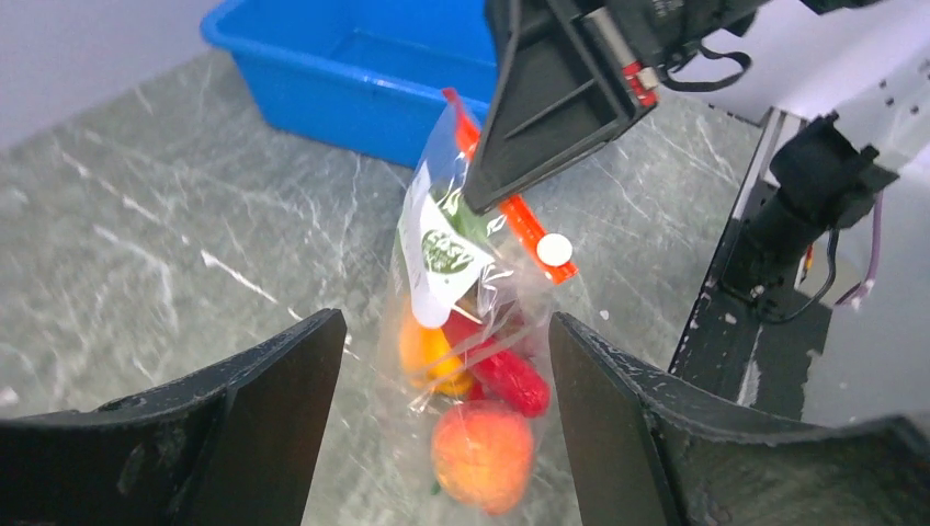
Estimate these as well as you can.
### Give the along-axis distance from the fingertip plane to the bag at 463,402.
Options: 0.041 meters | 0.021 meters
0.041 meters

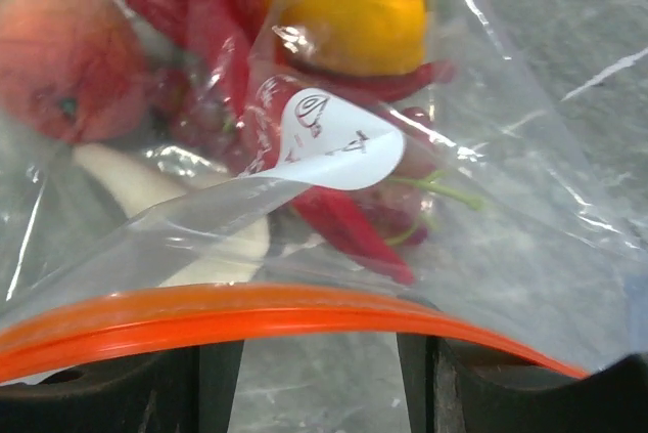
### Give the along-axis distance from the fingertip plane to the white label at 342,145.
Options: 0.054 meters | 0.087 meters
0.054 meters

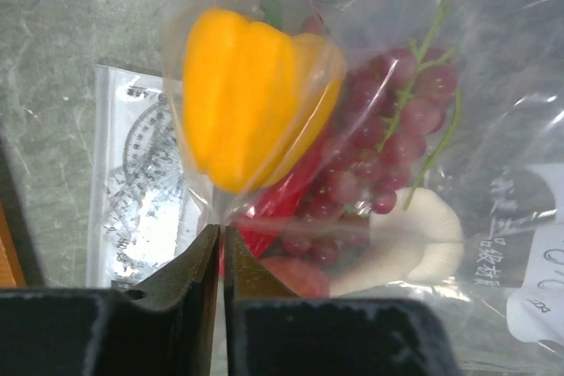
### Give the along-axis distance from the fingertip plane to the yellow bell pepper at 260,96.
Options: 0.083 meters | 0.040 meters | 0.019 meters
0.040 meters

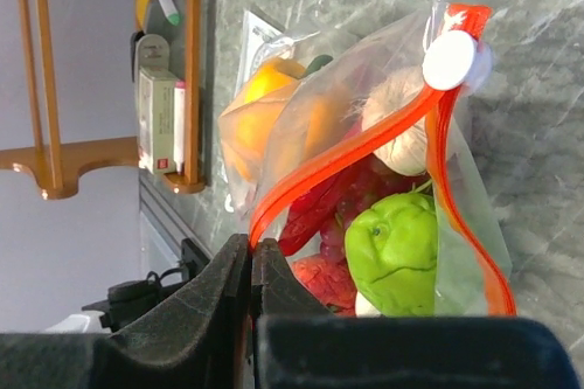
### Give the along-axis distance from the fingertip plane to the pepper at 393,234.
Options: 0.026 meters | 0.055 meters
0.055 meters

